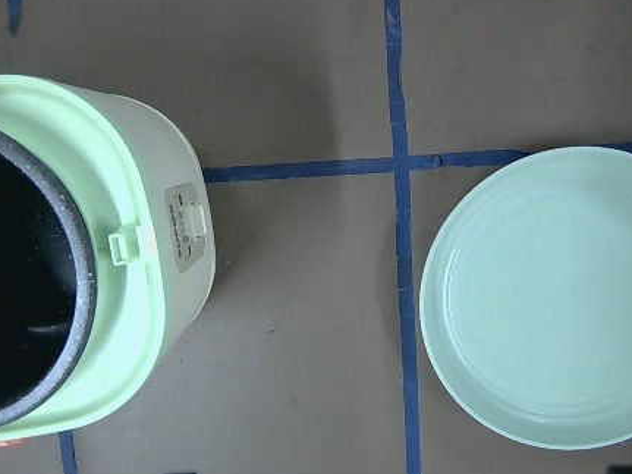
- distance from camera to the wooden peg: Not found.
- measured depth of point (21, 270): 429 mm.
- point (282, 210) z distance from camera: 460 mm.
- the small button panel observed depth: 365 mm.
